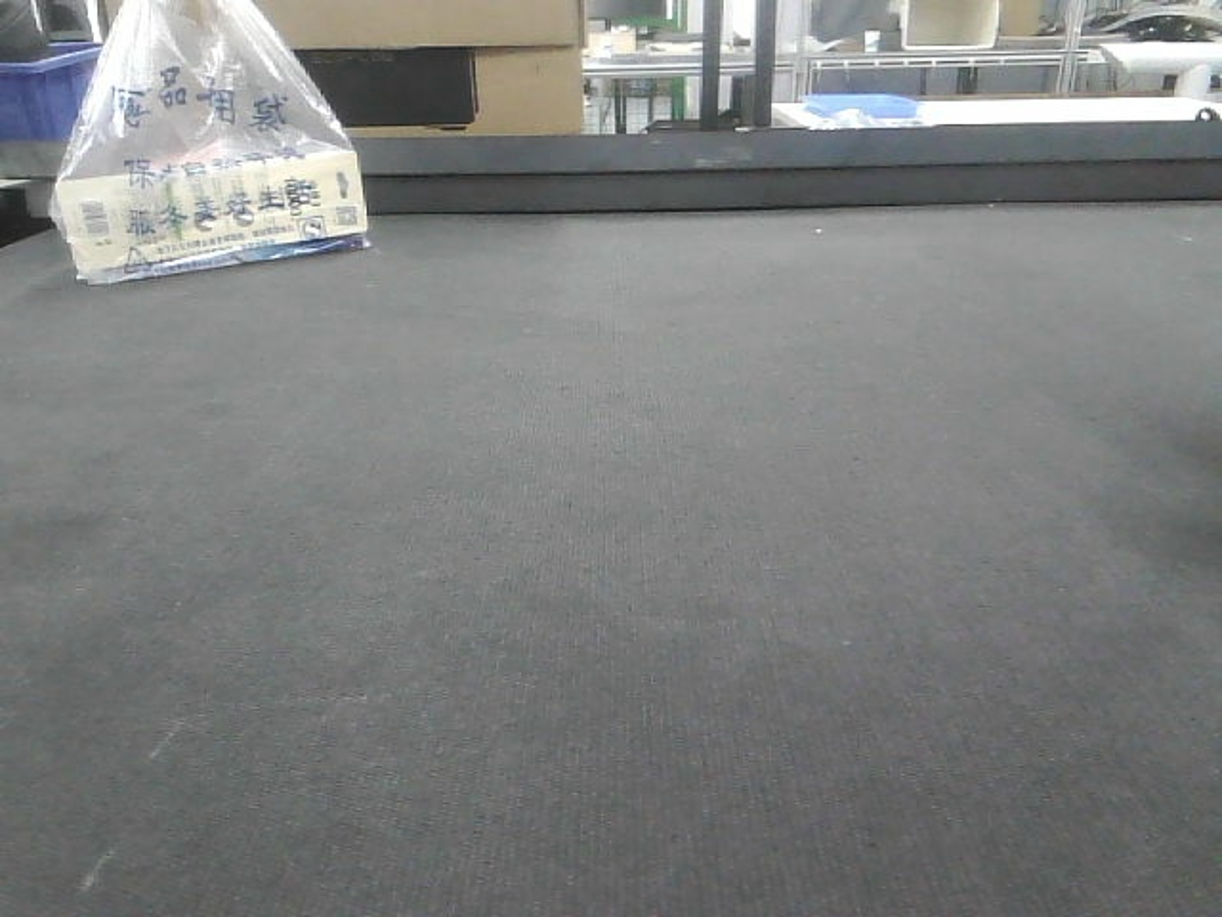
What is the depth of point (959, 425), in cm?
47.8
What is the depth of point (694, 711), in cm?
28.1
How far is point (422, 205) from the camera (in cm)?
100.5
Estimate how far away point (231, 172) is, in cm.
79.4
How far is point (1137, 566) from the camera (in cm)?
35.0
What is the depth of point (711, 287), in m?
0.721
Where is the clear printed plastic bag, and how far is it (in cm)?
(170, 165), 76.5 cm
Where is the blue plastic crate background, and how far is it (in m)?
(33, 106), 1.674 m
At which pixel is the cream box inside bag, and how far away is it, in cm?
(207, 214), 79.4 cm
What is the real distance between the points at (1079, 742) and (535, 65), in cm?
90.5
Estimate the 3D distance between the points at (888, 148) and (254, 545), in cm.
81.6
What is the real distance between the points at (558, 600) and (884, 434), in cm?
21.1
